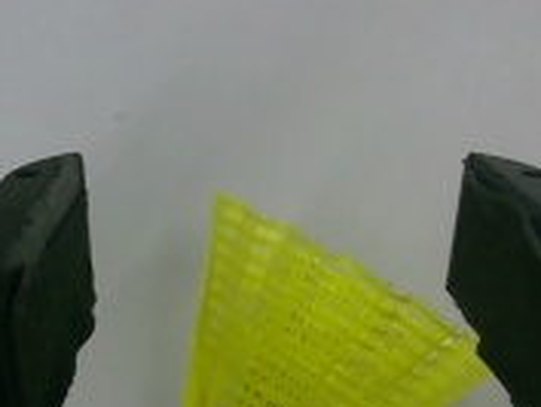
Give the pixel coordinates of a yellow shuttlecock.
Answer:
(301, 380)

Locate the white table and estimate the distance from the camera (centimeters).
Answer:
[435,32], 19.9 centimeters

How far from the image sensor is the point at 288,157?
0.600ft

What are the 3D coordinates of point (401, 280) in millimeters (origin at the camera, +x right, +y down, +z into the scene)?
(33, 19, 169)

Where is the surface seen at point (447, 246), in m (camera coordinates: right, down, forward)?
(0.045, 0.011, 0.173)

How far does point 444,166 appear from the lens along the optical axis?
182 mm

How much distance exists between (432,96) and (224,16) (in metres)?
0.066

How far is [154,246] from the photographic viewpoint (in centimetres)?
17.3

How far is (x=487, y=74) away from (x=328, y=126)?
4.8cm

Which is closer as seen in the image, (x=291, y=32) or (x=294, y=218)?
(x=294, y=218)

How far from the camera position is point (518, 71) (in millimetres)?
193

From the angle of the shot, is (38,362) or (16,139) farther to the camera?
(16,139)

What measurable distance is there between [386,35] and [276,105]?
40 mm

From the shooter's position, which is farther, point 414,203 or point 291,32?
point 291,32

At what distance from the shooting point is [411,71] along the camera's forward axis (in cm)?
19.3

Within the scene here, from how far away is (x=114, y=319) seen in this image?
0.543 ft

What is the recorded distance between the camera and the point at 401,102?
0.621 feet

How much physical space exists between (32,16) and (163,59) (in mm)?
45

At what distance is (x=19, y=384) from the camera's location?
0.237 ft
